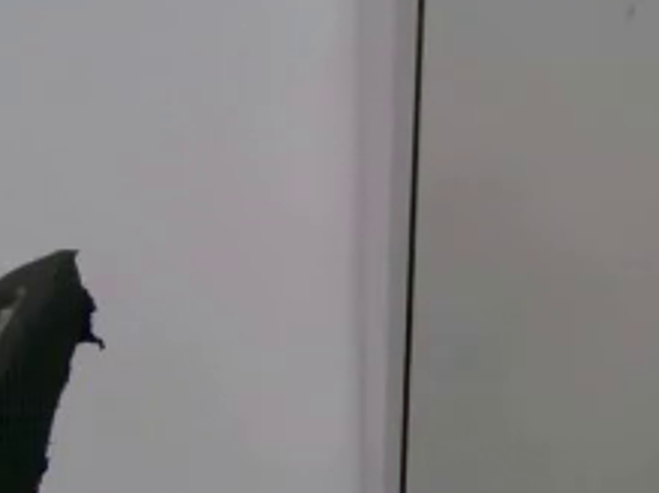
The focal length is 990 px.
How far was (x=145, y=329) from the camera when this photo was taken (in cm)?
72.8

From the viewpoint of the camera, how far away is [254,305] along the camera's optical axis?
0.720 metres

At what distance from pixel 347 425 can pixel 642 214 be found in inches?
16.67

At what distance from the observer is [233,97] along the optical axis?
64.1 centimetres

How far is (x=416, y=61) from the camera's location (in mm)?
357

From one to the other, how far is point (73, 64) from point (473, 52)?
345mm

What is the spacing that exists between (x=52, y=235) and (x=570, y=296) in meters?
0.398

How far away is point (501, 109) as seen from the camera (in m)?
0.370

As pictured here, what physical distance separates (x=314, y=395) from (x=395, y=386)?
1.093 feet

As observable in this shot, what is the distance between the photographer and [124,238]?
68.9 centimetres

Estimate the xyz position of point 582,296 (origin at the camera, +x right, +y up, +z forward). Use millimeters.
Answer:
(110, -22, 421)

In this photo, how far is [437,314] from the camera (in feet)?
1.376

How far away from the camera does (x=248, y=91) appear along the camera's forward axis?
63.9cm

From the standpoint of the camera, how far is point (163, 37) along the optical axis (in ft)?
2.037

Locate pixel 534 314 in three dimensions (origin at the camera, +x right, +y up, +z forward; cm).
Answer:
(8.9, -3.0, 42.4)

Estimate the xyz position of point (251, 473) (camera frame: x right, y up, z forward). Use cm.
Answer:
(-6.5, -18.9, 80.4)
